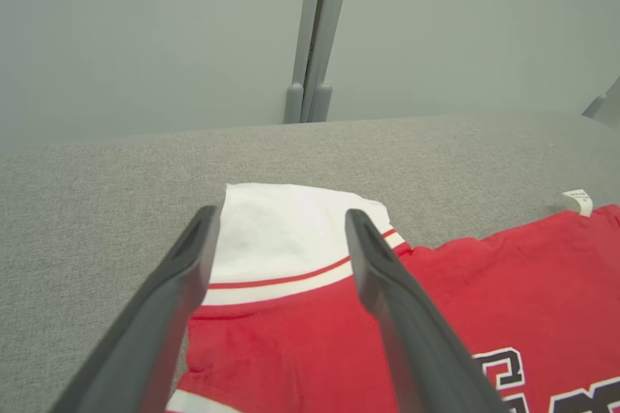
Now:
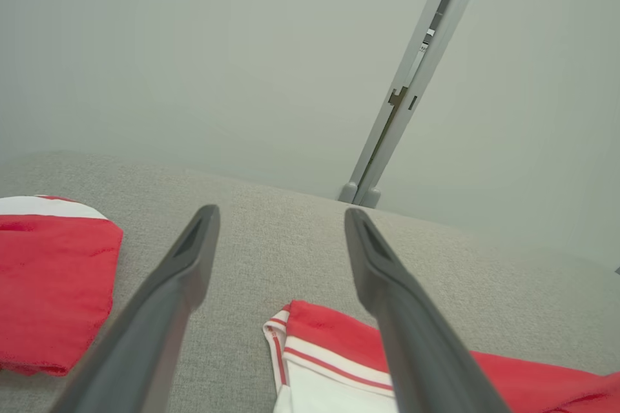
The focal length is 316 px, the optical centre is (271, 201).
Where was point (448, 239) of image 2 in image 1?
[413, 144]
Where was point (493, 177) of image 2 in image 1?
[455, 37]
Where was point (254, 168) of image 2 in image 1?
[174, 97]
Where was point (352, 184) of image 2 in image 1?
[297, 85]
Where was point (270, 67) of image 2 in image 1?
out of view
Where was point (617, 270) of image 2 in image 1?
[586, 111]
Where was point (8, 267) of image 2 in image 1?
out of view
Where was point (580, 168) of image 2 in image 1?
[551, 2]
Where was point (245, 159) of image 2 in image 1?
[158, 89]
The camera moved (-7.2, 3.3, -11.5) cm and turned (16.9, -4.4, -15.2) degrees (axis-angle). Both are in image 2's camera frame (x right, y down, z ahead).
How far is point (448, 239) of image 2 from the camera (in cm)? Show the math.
Match in image 1: (413, 144)
Lens distortion: small
With the camera's turn undone = (413, 144) rotated by (-16.9, 4.4, 15.2) degrees = (442, 281)
Disparity in y = 281 - 239 = 42 px
Pixels from centre = 281 - 201 = 80 px
Depth = (focal length * move down - pixels from centre * move ahead) / disparity = (316 * 3.3 - 80 * (-11.5)) / 42 = (1042.8 - (-920)) / 42 = 1962.8 / 42 = 46.7 cm
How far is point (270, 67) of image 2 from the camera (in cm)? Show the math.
Match in image 1: out of view, so can't triangulate
Depth: about 71.2 cm
